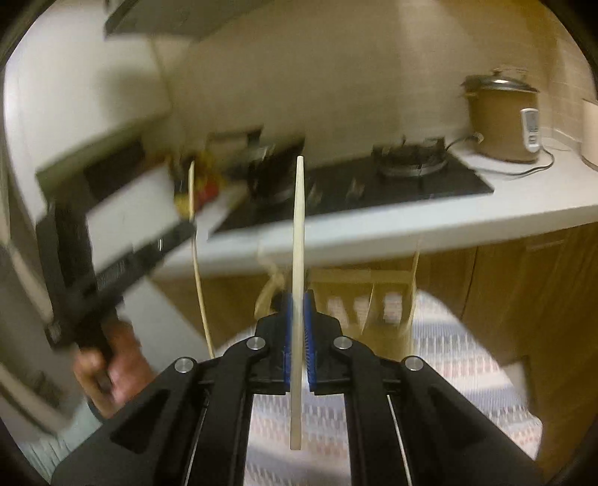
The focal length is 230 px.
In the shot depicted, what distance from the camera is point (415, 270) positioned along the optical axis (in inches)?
15.83

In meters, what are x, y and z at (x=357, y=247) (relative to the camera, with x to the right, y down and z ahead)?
(0.104, 0.006, 0.394)

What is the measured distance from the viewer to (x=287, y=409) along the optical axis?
284 millimetres

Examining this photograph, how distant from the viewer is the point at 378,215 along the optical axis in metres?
0.420

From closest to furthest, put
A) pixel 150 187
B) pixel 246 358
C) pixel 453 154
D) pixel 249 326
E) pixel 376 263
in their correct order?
1. pixel 246 358
2. pixel 376 263
3. pixel 453 154
4. pixel 249 326
5. pixel 150 187

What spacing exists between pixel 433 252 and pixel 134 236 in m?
0.925

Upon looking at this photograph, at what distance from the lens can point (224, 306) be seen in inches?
26.41

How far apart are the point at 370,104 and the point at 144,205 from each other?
0.951 metres

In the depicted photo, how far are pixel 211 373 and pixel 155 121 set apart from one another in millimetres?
1245

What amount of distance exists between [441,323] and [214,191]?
0.980 meters

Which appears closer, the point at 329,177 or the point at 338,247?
the point at 338,247

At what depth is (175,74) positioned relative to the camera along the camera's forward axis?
772 mm

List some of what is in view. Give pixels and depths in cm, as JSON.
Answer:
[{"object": "slotted basket", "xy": [378, 299], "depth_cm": 26.1}, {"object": "striped mat", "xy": [467, 359], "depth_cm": 22.8}, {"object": "paler chopstick", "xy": [299, 224], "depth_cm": 14.4}]

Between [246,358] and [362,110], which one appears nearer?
[246,358]

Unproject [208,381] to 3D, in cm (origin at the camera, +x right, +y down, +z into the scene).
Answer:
(-2.9, 4.5, 6.2)

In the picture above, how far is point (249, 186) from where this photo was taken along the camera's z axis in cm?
77.5

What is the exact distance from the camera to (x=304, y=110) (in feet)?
2.631

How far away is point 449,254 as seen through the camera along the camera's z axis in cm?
36.5
